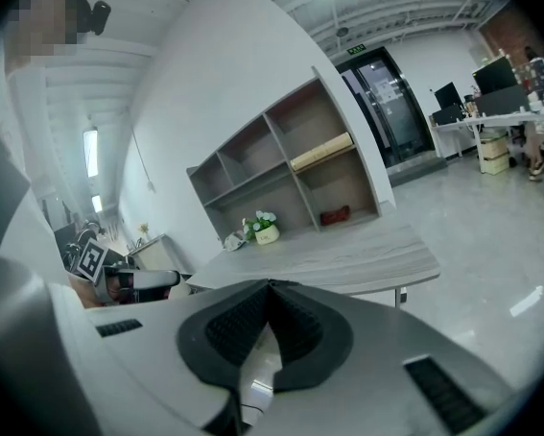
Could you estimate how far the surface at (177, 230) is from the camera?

57.5 inches.

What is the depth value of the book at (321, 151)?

17.8 inches.

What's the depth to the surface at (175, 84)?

29.1 inches.

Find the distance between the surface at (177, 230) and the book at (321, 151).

64.5 inches.

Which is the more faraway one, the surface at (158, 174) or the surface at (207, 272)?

The surface at (158, 174).

